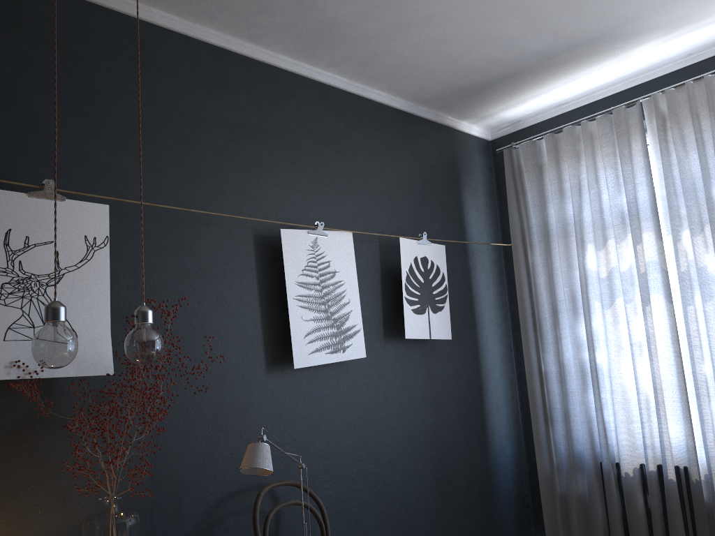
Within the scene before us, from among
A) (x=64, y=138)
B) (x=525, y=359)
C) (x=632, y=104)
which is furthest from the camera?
(x=525, y=359)

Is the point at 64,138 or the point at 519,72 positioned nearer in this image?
the point at 64,138

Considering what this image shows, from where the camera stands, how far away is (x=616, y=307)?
360 cm

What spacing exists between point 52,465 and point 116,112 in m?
1.39

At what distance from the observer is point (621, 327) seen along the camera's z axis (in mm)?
3579

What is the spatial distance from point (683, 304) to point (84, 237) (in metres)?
2.91

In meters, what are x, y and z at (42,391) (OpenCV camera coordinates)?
(-1.11, 0.40, 2.19)

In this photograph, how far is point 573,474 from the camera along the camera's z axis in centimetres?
372

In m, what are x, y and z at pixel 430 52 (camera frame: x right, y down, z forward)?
(0.39, -1.19, 3.27)

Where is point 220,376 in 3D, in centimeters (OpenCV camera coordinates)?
(-59, 43, 268)

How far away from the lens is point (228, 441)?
8.72 feet

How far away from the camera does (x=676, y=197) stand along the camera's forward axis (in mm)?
3348

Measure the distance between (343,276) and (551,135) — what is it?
69.4 inches

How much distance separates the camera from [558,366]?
381 cm

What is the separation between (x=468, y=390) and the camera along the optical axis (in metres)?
3.85

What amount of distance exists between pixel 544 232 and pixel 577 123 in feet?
2.28

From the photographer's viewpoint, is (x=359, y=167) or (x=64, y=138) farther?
(x=359, y=167)

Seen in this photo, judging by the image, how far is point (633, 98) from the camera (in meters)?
3.74

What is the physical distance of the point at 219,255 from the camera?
109 inches

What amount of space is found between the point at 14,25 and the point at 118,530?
6.11 feet

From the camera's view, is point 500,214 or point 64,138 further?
point 500,214

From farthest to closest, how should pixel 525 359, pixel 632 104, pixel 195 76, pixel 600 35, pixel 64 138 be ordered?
pixel 525 359 → pixel 632 104 → pixel 600 35 → pixel 195 76 → pixel 64 138

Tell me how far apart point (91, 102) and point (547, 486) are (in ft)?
10.8
